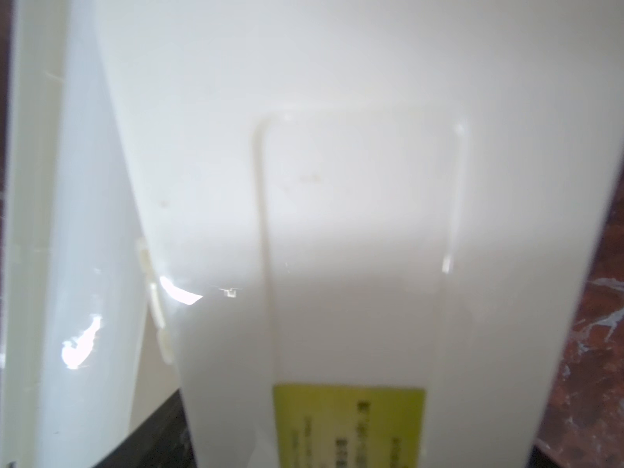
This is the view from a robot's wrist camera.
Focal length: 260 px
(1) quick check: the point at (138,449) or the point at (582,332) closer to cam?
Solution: point at (138,449)
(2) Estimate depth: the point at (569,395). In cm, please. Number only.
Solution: 14.4
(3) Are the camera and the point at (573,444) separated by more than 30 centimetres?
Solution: Nope.
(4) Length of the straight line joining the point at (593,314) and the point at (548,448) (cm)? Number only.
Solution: 8.2
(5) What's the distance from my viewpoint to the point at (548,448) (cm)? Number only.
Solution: 15.0
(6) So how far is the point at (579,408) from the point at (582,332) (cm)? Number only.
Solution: 4.4
